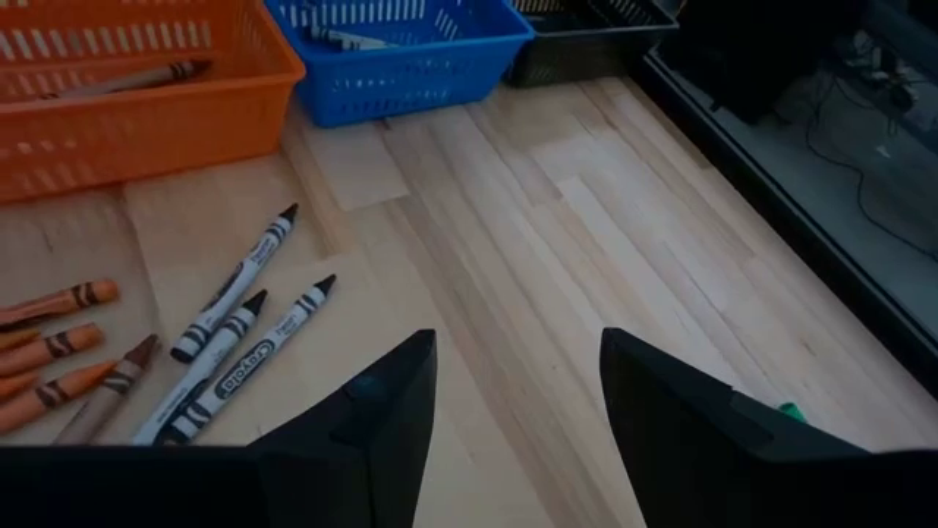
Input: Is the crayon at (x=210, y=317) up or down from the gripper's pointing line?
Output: In the gripper's frame, the vertical direction toward the crayon at (x=210, y=317) is down.
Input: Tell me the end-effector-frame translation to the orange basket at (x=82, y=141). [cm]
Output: In the end effector's own frame, reaching the orange basket at (x=82, y=141) takes a move of 17.0 cm left, 3.6 cm up and 10.0 cm forward.
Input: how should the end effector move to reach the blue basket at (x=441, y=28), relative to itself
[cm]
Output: About 3.6 cm left, 9.8 cm up and 30.8 cm forward.
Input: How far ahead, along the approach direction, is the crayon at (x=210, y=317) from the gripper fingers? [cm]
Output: It's 8.2 cm.
